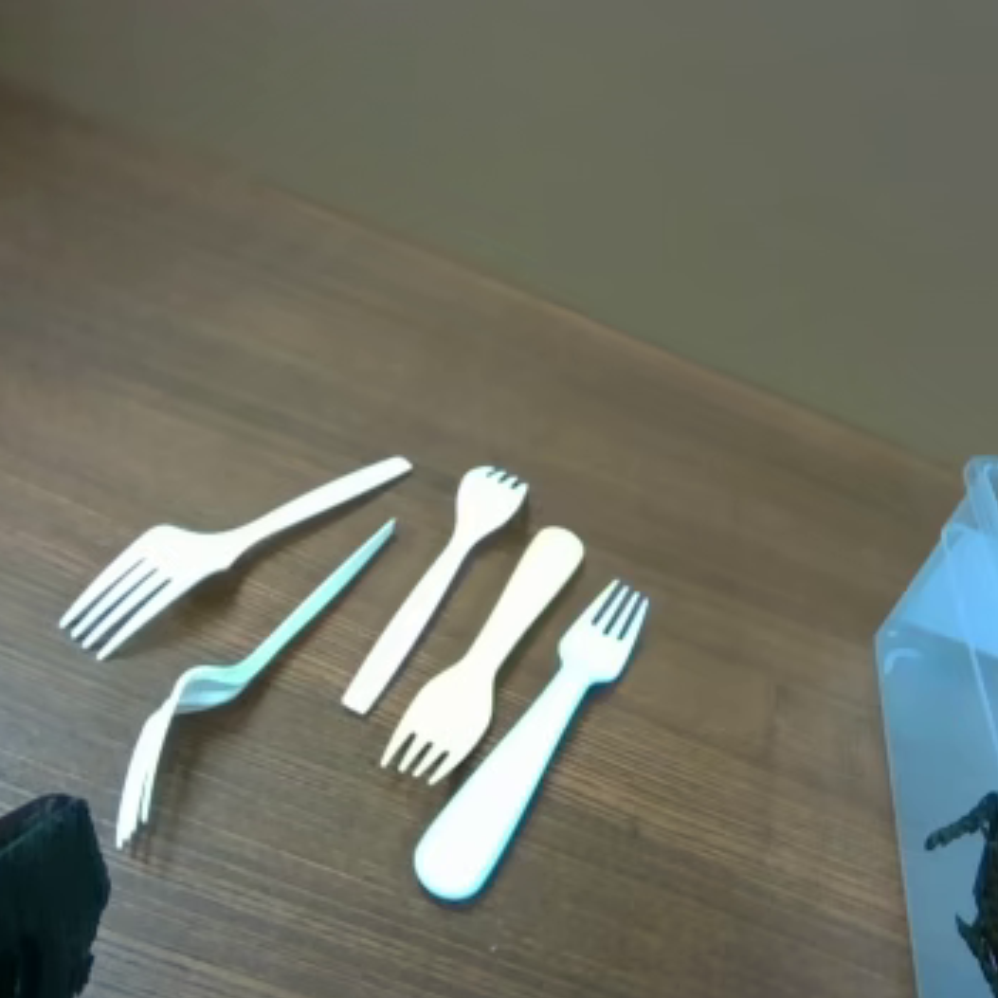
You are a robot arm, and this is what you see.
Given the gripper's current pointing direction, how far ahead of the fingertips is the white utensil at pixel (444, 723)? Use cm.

17.6 centimeters.

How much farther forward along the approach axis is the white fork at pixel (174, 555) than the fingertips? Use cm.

20.5 centimeters.

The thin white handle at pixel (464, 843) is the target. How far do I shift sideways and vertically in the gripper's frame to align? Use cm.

Left: 2.4 centimeters / down: 13.8 centimeters.

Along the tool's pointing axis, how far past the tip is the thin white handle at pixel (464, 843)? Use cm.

13.4 centimeters.

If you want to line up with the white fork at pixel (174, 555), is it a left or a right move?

Left.

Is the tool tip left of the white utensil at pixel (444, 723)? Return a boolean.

False

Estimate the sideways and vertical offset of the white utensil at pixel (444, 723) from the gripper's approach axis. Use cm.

Left: 3.3 centimeters / down: 12.7 centimeters.

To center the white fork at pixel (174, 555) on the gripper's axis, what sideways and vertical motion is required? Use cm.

Left: 12.6 centimeters / down: 7.9 centimeters.

